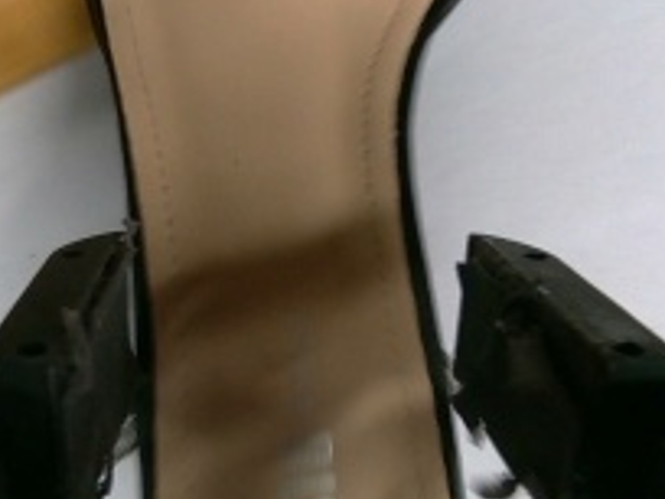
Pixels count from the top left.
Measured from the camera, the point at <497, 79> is 16.5 cm away.
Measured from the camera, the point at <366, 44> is 12.9 cm away.
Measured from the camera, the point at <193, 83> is 12.0 cm away.
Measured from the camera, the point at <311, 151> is 12.6 cm away.
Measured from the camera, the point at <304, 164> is 12.6 cm away.
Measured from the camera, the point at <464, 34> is 16.3 cm away.
